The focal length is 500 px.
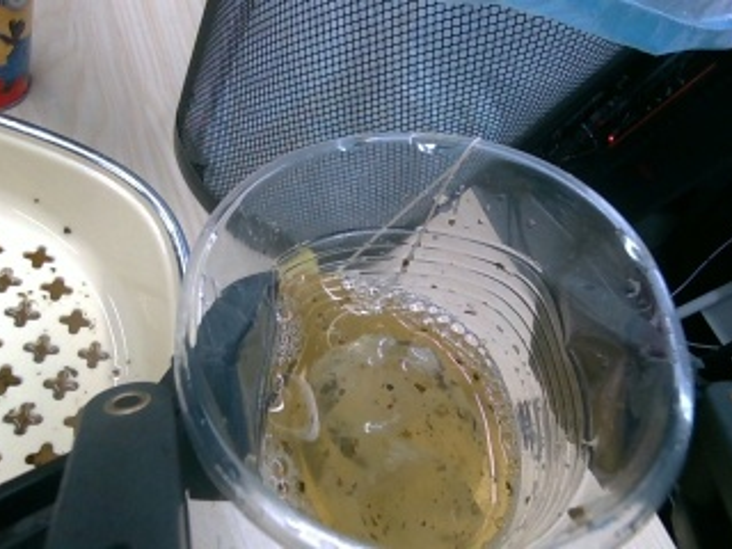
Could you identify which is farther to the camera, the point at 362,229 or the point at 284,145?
the point at 284,145

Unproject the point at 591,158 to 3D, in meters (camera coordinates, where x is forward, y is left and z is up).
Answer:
(1.944, -0.884, 0.453)

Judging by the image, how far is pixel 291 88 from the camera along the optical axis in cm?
24.0

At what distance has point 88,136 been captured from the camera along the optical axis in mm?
295

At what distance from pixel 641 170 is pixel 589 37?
5.649 feet

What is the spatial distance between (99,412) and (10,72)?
28.0 centimetres

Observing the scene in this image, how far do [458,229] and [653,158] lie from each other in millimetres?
1831

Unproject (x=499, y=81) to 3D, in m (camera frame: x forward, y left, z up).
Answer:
(0.223, -0.060, 0.087)

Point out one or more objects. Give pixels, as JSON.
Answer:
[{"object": "plastic cup", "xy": [431, 353]}]

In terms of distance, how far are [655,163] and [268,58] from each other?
1747mm

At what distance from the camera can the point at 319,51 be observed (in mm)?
224

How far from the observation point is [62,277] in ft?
0.47

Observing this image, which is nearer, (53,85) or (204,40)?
(204,40)

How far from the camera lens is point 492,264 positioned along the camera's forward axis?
143mm

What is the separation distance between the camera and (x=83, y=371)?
133mm

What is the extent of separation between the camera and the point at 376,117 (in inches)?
9.47

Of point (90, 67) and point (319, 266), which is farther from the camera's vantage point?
point (90, 67)

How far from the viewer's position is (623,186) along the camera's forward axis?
173.2cm
